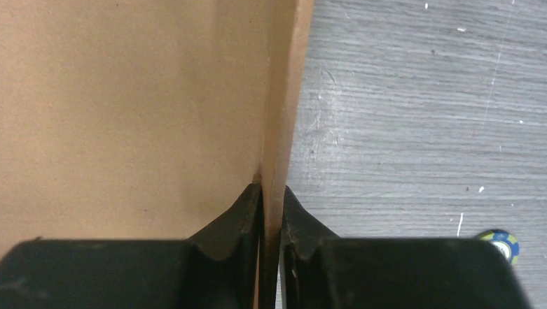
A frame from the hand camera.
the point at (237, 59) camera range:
5.0 in
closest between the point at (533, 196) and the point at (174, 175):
The point at (174, 175)
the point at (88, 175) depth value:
5.4 in
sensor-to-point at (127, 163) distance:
5.4 in
